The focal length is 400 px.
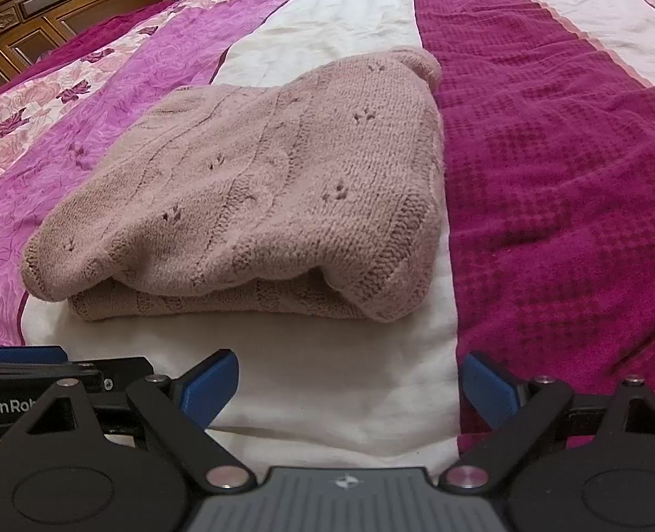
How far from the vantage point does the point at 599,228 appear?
0.524ft

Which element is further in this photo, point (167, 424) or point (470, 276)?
point (470, 276)

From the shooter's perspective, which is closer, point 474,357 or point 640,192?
point 474,357

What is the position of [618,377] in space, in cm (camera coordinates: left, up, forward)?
(-11.9, -4.7, 13.1)

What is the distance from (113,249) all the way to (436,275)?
0.494 ft

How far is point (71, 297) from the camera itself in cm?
20.3

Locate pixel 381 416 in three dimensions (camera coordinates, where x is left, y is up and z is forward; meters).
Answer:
(-0.021, -0.061, 0.156)

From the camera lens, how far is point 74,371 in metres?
0.124

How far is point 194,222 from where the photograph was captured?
171 millimetres

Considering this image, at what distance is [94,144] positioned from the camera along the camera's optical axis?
436 millimetres

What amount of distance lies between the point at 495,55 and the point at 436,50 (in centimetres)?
6.8

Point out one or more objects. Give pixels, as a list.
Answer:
- carved wooden headboard [25, 13]

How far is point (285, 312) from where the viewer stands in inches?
7.31

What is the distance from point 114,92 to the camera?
56.9 centimetres

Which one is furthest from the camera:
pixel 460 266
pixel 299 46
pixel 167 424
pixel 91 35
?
pixel 91 35

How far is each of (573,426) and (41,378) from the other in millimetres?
171

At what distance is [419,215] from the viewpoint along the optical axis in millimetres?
146
